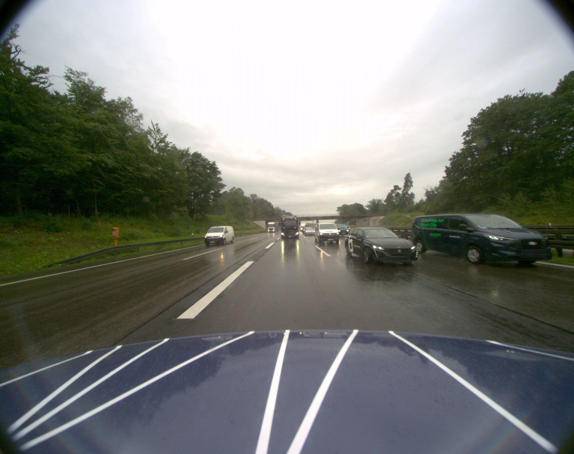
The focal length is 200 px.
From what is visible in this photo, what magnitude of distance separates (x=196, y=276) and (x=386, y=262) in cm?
696

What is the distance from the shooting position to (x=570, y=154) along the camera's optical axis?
32.3 m

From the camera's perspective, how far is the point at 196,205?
126ft

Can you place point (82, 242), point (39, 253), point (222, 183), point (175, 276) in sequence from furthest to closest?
point (222, 183), point (82, 242), point (39, 253), point (175, 276)

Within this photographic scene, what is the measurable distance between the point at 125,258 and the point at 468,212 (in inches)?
2332

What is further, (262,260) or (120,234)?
(120,234)

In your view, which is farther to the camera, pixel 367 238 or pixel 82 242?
pixel 82 242

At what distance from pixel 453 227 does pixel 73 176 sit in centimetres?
2540

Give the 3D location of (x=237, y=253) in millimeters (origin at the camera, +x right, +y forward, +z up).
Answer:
(-3342, 13412, -1636)

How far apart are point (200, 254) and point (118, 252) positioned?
6.25 metres

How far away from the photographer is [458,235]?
8097 mm

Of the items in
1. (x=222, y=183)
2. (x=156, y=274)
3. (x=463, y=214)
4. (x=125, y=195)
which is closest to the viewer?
(x=156, y=274)

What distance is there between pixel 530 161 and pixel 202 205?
64.4m

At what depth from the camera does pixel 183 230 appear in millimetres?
29526

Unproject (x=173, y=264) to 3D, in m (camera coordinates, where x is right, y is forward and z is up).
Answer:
(-5.81, 10.22, -1.77)

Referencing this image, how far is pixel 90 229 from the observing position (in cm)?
1683

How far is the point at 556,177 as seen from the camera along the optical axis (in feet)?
112

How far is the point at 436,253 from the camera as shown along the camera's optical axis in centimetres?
930

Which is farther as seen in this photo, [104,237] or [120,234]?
[120,234]

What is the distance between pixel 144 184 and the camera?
2658 centimetres

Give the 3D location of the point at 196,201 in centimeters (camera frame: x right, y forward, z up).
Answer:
(-1771, 3899, 538)

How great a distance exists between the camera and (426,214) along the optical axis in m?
69.6

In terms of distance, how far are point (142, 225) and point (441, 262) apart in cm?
2847
